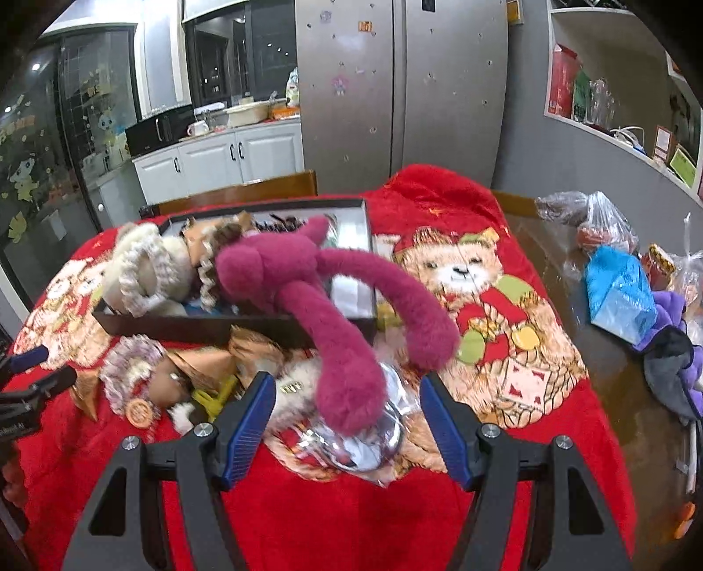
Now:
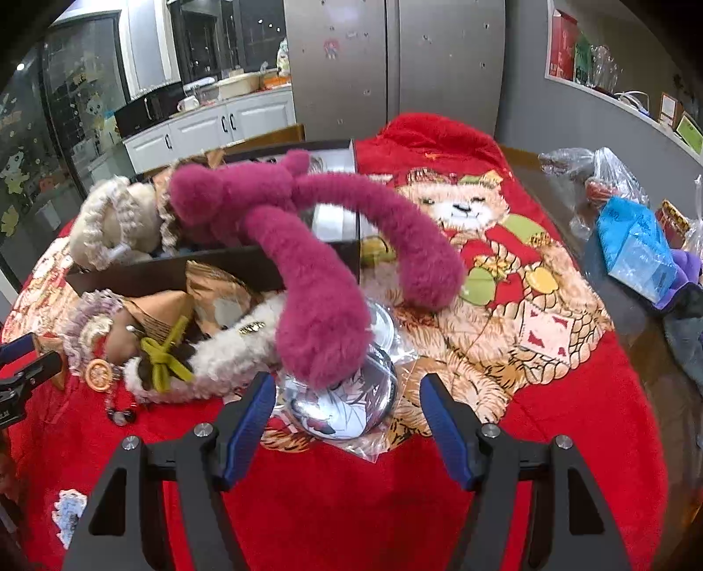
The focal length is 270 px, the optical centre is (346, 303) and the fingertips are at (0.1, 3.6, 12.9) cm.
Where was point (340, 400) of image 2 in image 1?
[361, 442]
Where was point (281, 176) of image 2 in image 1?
[309, 250]
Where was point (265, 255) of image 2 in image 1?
[299, 326]
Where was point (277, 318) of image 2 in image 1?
[312, 381]
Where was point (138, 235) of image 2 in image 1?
[173, 287]
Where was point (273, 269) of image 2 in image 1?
[304, 335]
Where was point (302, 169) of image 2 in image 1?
[322, 235]
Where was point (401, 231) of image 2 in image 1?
[410, 309]
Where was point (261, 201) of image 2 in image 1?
[295, 277]
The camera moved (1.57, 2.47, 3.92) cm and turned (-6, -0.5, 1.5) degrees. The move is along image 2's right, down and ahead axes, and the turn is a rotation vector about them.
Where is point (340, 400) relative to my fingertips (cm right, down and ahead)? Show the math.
Match in image 1: (361, 442)
Lens distortion: small
Corrected for the turn = (361, 442) rotated by (6, 0.5, -1.5) degrees = (366, 408)
Parallax in x = 366 - 340 = 26 px
Pixels from centre = 366 - 346 = 20 px
Depth = (focal length × move right - pixels from centre × move ahead) / parallax = (270 × 1.57 - 20 × 3.92) / 26 = (423.9 - 78.4) / 26 = 345.5 / 26 = 13.3 cm
Right of the camera ≈ -0.3 cm
Down from the camera ≈ 5.0 cm
From the fingertips = (right, down, depth) - fingertips = (-0.3, 5.0, 13.3) - (0.1, 3.6, 12.9) = (-0.4, 1.4, 0.4) cm
Would the fingertips close on that exact spot? maybe
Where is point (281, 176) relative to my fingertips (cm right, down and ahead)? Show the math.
Match in image 1: (309, 250)
Lens distortion: too large to triangulate
Depth ≈ 16.7 cm
Right of the camera ≈ -4.4 cm
Down from the camera ≈ -8.7 cm
From the fingertips = (right, down, depth) - fingertips = (-4.4, -8.7, 16.7) - (0.1, 3.6, 12.9) = (-4.5, -12.3, 3.8) cm
Would the fingertips close on that exact spot? no
